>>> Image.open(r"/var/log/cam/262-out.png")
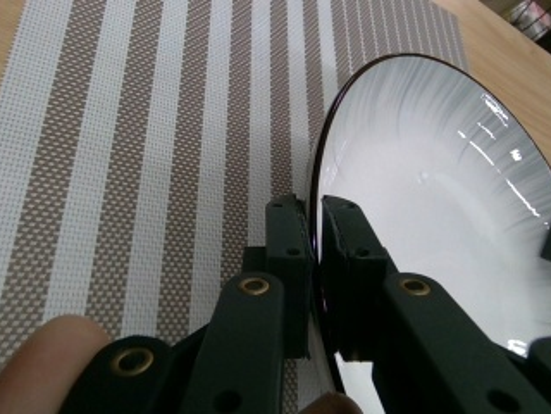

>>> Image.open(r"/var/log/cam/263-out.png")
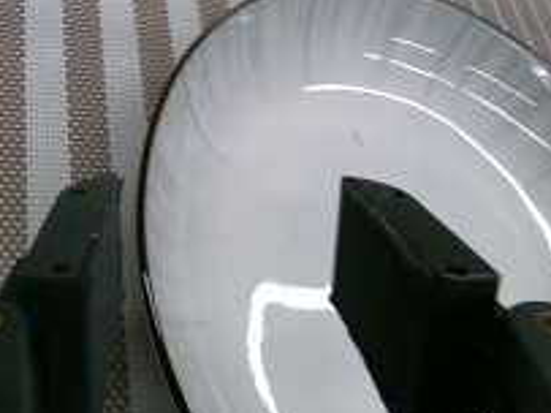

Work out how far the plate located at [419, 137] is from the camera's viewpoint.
~20.3 cm
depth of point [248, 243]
~15.8 cm
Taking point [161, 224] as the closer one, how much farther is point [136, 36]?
~5.2 cm
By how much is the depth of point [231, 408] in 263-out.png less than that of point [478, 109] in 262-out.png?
6.5 cm
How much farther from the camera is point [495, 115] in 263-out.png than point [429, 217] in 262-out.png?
2.8 cm
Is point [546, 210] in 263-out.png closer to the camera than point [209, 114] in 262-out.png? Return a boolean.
False
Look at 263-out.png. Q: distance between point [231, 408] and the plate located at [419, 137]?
~11.6 cm
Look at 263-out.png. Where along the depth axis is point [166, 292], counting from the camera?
~11.8 cm
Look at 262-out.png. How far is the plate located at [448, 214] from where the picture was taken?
~19.0 cm
